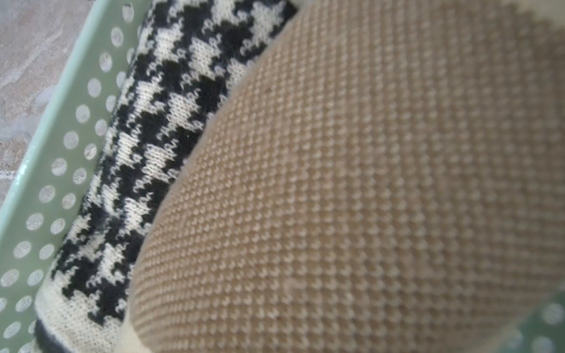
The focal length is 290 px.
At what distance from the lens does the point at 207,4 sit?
0.446 feet

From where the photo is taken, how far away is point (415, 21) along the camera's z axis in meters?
0.078

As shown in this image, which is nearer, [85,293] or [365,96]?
[365,96]

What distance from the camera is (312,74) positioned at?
8.1 cm

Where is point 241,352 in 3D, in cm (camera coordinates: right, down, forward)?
(-0.9, 3.5, 6.0)

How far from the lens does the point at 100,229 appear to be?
12.6 centimetres

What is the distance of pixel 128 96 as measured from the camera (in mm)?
132

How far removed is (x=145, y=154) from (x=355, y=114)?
93 mm

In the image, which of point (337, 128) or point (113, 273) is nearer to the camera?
point (337, 128)

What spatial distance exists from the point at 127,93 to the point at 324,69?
0.102m

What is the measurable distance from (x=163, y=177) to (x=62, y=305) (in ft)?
0.250

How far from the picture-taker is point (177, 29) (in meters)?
0.136

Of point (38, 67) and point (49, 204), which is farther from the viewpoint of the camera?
point (38, 67)

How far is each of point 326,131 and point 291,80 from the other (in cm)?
1.9

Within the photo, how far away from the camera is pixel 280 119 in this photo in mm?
79

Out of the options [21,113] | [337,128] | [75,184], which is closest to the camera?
[337,128]

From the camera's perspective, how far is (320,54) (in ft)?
0.271

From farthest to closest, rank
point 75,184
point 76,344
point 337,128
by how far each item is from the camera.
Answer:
point 75,184
point 76,344
point 337,128

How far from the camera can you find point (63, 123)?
0.126m

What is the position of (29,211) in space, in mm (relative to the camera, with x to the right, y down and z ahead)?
(-124, 15, 121)

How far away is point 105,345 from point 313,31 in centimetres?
14.1

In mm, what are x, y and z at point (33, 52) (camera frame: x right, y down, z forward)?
(-237, -112, 247)

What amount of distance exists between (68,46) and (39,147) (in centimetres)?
18.5
